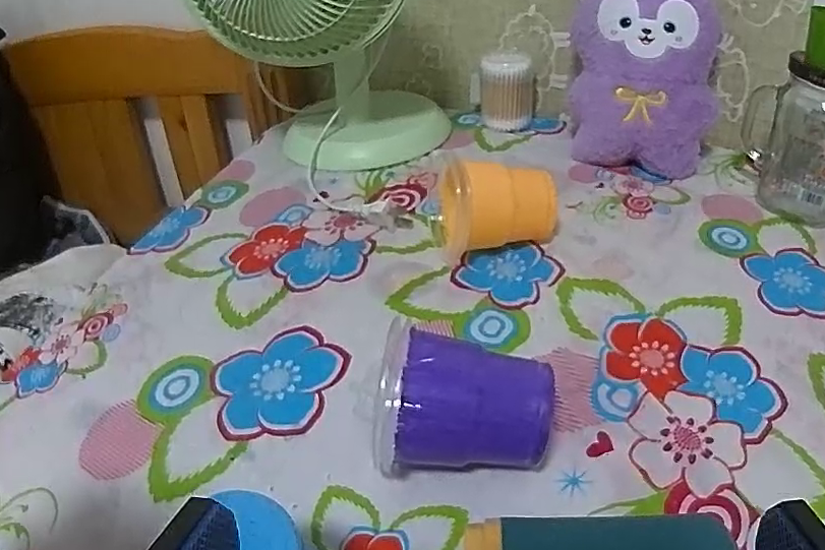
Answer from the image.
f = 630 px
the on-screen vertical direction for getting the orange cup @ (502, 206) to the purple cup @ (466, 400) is down
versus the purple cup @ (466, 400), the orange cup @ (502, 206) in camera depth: farther
